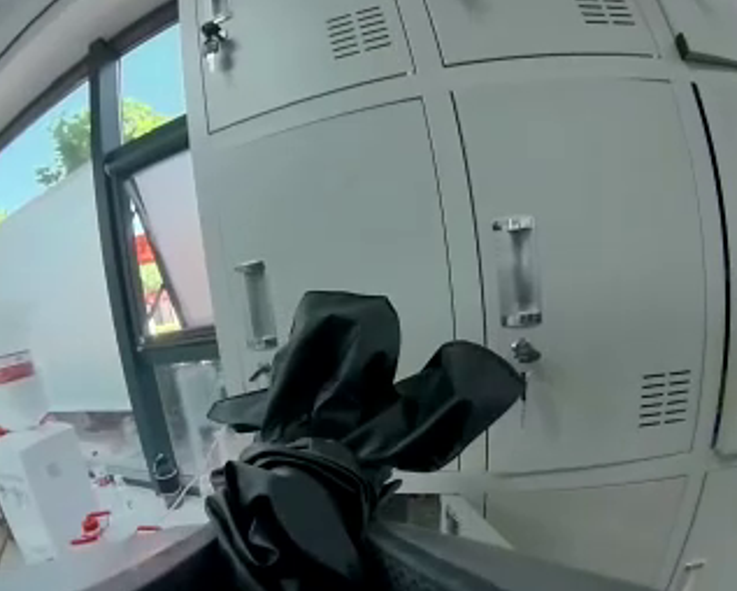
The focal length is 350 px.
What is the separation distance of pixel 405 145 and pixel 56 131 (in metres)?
2.184

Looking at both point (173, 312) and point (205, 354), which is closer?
point (205, 354)

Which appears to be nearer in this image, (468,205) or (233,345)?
(468,205)

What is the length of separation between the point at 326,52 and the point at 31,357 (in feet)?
4.733

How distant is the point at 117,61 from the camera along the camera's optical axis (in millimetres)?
1366

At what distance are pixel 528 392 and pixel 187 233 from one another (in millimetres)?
1416

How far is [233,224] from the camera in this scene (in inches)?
16.68

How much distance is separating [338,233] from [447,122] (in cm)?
17.4

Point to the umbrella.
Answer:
(328,438)

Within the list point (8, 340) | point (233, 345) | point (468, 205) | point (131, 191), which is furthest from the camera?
point (131, 191)

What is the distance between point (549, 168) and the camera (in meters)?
0.370

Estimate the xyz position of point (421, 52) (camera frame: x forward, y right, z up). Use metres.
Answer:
(0.383, 0.071, 0.281)

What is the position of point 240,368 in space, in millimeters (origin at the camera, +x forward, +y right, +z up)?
(432, -167, -95)

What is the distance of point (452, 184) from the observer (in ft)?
1.267

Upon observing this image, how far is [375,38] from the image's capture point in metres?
0.390

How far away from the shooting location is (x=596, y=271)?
367 millimetres

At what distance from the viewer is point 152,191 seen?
1.385 meters

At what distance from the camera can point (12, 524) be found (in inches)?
30.33
